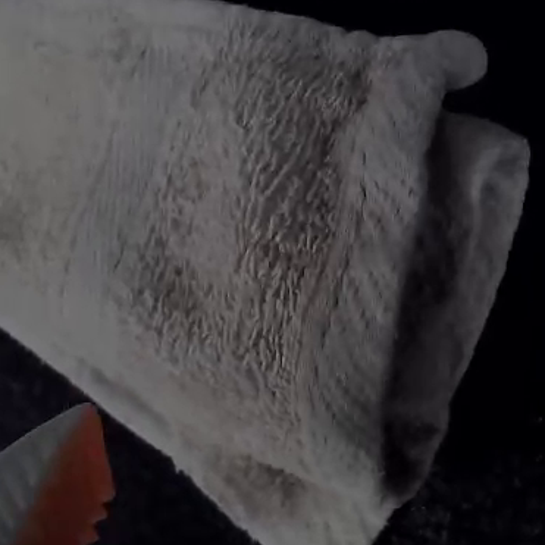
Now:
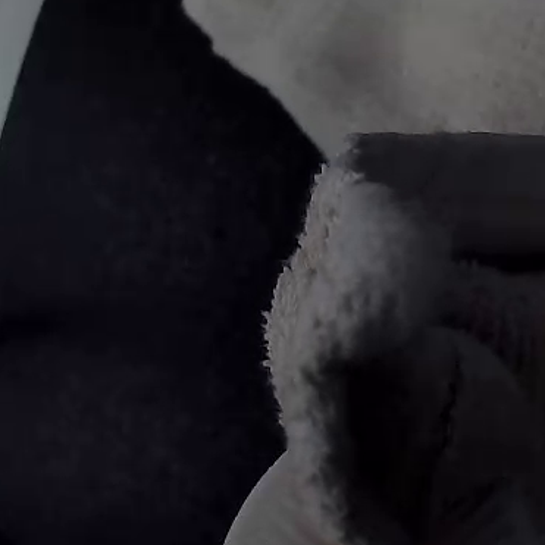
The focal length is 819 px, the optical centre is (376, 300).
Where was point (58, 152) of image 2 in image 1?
out of view
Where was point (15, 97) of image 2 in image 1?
out of view
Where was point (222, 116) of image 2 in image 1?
out of view
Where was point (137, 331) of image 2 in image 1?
out of view
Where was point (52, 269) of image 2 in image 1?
out of view
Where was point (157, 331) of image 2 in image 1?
out of view
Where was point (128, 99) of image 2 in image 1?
out of view
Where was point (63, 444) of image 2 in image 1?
out of view
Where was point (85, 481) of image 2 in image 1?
out of view
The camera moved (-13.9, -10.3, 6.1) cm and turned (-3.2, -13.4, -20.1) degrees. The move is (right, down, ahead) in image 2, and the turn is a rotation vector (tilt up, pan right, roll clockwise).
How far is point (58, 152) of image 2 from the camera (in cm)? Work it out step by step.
Match in image 1: out of view, so can't triangulate
Depth by eye ~ 45.6 cm
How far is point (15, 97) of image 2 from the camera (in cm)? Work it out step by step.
Match in image 1: out of view, so can't triangulate
Depth by eye ~ 52.8 cm
